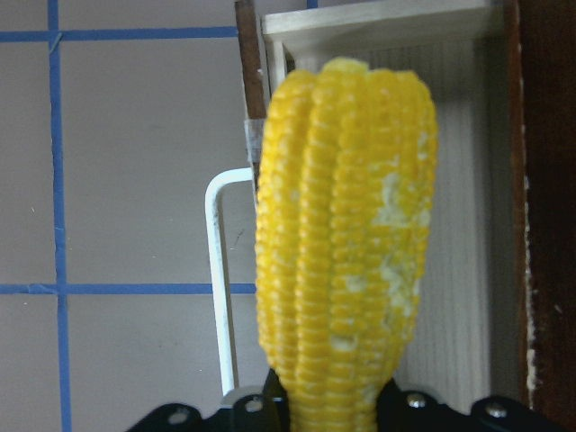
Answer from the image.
Operator: Who's closer to the camera, the white handle near <217, 271> or the corn near <346, 244>?
Robot: The corn.
Operator: Depth check: is pixel <418, 243> in front of pixel <552, 76> from the camera's point of view?
Robot: Yes.
Operator: Which is further into the scene, pixel <257, 391> or pixel <94, 226>?
Robot: Pixel <94, 226>.
Operator: In the actual world, pixel <418, 243> is how far from the corn near <346, 244>?
Robot: 0.8 inches.
Operator: Between the white handle near <217, 271> and pixel <94, 226>, what's the distance?
Robot: 8.3 inches.
Operator: Estimate the true distance between pixel <257, 391> and pixel <448, 304>.
Robot: 7.2 inches.
